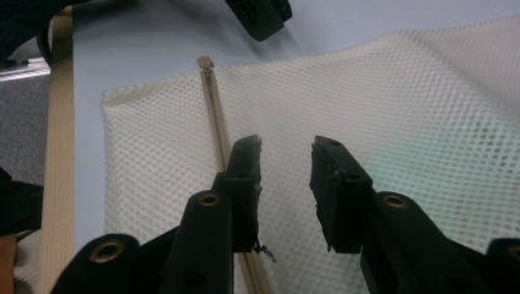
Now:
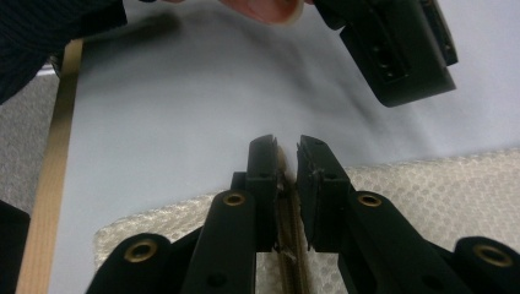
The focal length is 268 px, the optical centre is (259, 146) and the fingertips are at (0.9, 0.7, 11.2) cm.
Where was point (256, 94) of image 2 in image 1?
[192, 42]
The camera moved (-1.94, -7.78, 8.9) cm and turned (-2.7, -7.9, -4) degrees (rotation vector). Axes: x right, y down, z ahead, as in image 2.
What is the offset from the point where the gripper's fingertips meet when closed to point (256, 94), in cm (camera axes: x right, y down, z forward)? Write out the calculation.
Same point in image 1: (192, 42)
Lens distortion: small
Without the rotation = (192, 42) rotated by (2.7, 7.9, 4) degrees = (237, 27)
Disparity in y = 27 - 94 = -67 px
Pixels from centre = 27 - 146 = -119 px
Depth = (focal length × move down - pixels from centre × move ahead) / disparity = (268 × (-7.78) - (-119) × 8.9) / (-67) = (-2085.04 - (-1059.1)) / (-67) = -1025.94 / (-67) = 15.3 cm
Right of the camera = (x - centre x) × depth / focal length = (256 - 259) × 15.3 / 268 = -0.2 cm
Down from the camera = (y - centre y) × depth / focal length = (94 - 146) × 15.3 / 268 = -3.0 cm
Offset = (right, down, depth) - fingertips = (-0.2, -3.0, 15.3) - (0.9, 0.7, 11.2) = (-1.1, -3.7, 4.1) cm
Between the fingers? no
